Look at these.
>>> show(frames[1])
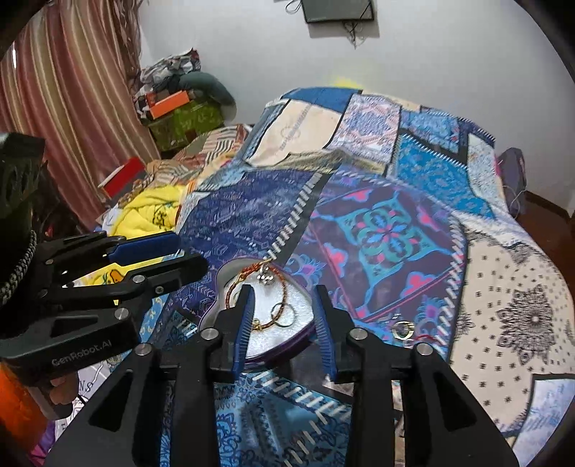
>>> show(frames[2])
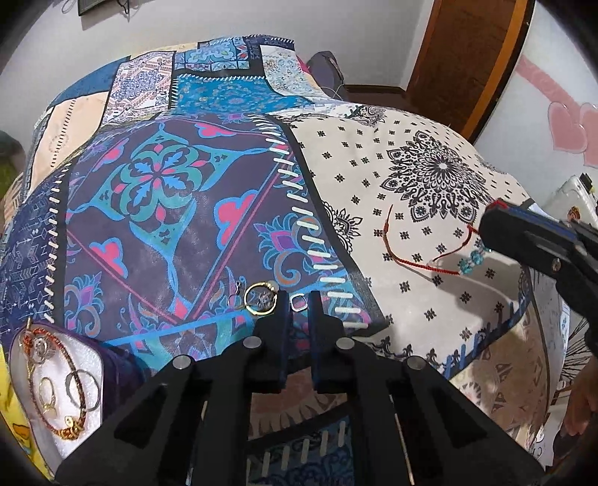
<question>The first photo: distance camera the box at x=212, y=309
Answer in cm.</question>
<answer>About 17 centimetres</answer>
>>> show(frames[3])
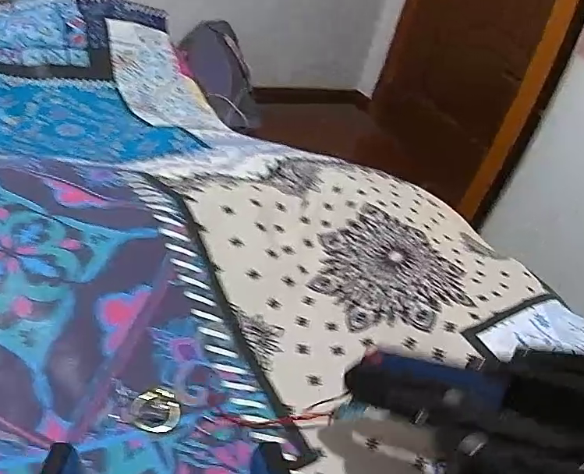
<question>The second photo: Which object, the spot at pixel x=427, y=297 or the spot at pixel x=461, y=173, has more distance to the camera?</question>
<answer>The spot at pixel x=461, y=173</answer>
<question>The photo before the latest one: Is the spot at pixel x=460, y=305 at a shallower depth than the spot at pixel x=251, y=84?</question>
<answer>Yes</answer>
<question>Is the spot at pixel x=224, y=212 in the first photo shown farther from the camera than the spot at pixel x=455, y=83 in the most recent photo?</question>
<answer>No</answer>
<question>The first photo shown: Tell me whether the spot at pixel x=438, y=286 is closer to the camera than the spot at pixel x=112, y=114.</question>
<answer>Yes</answer>
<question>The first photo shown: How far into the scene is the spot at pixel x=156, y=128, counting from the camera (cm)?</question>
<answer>About 135 centimetres</answer>
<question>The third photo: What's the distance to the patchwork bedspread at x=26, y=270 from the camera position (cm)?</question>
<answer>About 20 centimetres</answer>
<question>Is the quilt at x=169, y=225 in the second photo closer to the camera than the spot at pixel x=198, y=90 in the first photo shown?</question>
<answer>Yes</answer>
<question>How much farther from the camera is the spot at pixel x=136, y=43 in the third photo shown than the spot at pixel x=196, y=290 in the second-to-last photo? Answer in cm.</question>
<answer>55 centimetres</answer>
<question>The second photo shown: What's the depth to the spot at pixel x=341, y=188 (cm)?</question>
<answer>About 16 centimetres</answer>
